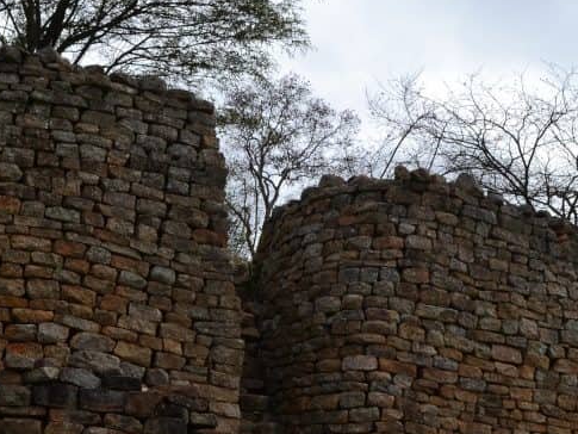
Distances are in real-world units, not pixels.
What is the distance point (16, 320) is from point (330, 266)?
347 cm

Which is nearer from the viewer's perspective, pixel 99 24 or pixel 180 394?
pixel 180 394

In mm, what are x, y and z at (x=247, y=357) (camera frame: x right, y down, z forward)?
(-407, 1373, 12443)

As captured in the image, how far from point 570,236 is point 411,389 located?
10.0ft

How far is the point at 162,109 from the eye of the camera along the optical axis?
11304 millimetres

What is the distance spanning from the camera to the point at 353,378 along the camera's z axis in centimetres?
1155

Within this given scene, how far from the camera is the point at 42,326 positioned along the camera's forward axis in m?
9.96

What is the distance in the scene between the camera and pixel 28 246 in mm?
10275

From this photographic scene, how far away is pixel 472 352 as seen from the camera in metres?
12.2

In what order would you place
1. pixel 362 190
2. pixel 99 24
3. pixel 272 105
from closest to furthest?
1. pixel 362 190
2. pixel 99 24
3. pixel 272 105

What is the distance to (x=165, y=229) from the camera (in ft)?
35.6

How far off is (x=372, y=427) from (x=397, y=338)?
934mm

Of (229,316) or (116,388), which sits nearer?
(116,388)

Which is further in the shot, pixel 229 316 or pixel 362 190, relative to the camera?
pixel 362 190

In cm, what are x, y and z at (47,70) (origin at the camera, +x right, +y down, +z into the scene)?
(-209, -127, 1110)

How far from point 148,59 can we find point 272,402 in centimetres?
592

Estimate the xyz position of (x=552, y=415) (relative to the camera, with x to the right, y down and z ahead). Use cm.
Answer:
(261, 196, 1242)

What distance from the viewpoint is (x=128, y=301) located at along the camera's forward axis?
1039 centimetres

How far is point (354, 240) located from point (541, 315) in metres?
2.15

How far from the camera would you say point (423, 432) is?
11.5m

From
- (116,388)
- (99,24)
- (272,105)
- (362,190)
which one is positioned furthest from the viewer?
(272,105)

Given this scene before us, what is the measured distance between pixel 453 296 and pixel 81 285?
152 inches

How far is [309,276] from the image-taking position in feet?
40.8
